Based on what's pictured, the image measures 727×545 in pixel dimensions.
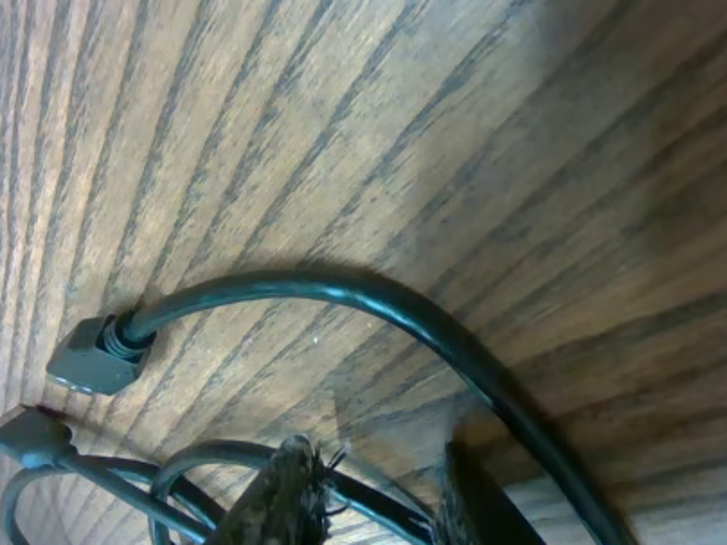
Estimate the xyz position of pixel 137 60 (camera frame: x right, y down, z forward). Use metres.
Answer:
(-0.037, -0.035, 0.095)

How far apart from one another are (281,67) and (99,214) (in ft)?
0.200

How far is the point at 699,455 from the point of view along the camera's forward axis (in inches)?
2.89

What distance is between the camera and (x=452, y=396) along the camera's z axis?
92 millimetres

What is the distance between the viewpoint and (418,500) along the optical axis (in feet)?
0.354

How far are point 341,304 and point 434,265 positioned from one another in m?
0.020

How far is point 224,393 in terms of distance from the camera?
0.126m

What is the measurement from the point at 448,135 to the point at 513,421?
0.042 meters

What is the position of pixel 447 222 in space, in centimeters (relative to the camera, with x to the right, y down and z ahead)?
(1.1, -0.7, 7.8)

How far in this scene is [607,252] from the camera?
0.223ft

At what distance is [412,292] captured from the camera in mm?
86

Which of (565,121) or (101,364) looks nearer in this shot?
(565,121)

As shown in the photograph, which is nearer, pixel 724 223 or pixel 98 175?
pixel 724 223

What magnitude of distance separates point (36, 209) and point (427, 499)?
10.5 cm

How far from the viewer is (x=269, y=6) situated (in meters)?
0.078

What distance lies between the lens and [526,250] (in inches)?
2.90

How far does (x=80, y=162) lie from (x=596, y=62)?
0.099 m

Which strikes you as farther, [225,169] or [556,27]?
[225,169]

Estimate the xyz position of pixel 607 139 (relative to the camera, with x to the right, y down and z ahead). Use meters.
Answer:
(0.027, -0.015, 0.062)

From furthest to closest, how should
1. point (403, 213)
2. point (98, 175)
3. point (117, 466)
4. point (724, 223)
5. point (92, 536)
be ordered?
1. point (92, 536)
2. point (117, 466)
3. point (98, 175)
4. point (403, 213)
5. point (724, 223)

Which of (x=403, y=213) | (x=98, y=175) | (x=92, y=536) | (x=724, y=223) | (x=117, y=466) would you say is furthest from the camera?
(x=92, y=536)

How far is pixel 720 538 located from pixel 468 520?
3.7 centimetres

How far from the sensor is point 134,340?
12.2cm
